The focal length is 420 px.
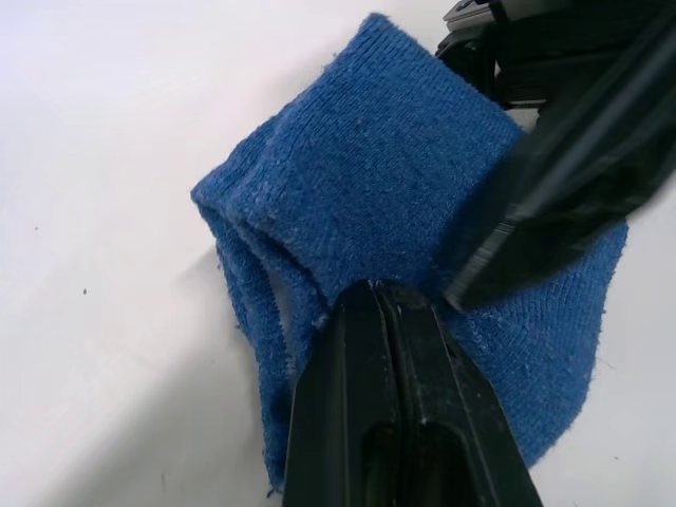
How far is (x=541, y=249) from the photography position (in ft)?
0.252

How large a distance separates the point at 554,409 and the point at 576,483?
0.079 feet

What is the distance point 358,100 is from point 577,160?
0.144 feet

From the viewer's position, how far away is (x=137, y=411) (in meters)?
0.098

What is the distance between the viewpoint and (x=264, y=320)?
0.089m

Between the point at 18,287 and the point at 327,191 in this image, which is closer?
the point at 327,191

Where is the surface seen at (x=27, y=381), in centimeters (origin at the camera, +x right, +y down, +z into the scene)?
(-7.4, 3.1, 9.9)

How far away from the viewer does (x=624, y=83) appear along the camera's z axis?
74 millimetres

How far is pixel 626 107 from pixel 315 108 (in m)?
0.057

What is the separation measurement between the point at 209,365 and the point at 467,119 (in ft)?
0.287

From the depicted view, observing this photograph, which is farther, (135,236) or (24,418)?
(135,236)

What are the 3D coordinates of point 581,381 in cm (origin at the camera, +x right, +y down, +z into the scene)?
(5.5, 2.9, 9.2)

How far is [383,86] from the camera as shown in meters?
0.091

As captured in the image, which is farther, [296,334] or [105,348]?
[105,348]

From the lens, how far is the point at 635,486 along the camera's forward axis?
0.097 metres

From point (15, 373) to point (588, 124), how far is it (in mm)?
136

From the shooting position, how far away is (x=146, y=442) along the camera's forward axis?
9.4 centimetres

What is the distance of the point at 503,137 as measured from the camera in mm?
100

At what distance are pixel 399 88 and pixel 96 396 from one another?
0.101 metres

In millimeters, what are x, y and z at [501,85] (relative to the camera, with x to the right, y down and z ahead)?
(48, -49, 121)

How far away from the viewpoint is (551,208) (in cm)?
7.2
